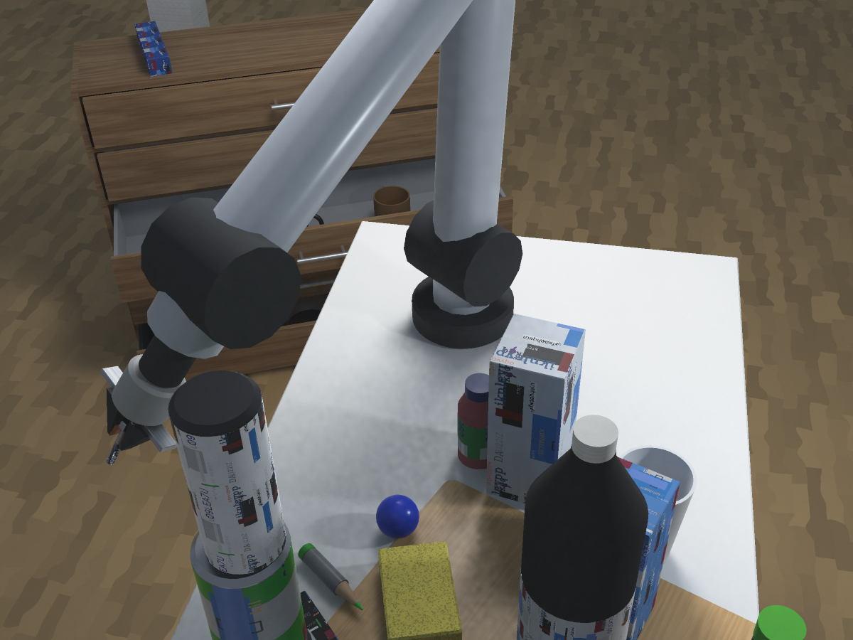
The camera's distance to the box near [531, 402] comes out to 0.93 m.
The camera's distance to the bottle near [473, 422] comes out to 1.01 m.
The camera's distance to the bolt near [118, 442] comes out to 0.96 m.
